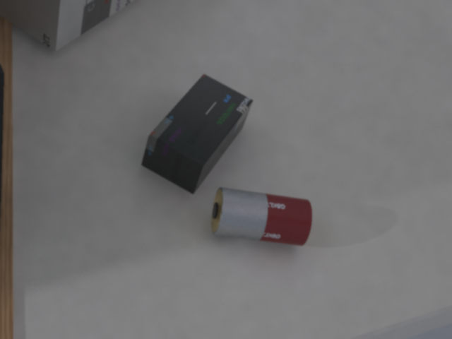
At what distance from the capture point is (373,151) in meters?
0.46

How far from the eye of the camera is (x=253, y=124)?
1.455ft

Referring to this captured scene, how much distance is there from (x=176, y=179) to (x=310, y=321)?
0.11 m

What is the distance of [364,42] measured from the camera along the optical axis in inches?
21.07

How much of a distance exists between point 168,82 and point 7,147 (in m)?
0.12

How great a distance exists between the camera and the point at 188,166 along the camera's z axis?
379mm

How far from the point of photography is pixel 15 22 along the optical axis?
441mm

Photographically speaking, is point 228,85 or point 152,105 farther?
point 228,85

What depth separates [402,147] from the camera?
18.33 inches

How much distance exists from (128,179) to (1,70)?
15.0 centimetres

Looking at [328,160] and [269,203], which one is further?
[328,160]

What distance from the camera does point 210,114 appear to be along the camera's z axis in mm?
401

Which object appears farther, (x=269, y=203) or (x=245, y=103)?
(x=245, y=103)

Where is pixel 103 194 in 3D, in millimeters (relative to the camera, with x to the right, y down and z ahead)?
(-67, 14, 377)

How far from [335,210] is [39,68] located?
200 mm

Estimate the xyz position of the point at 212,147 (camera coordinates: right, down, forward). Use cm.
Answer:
(-0.7, -1.2, 38.4)

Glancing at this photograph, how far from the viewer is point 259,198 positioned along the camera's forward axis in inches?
14.52
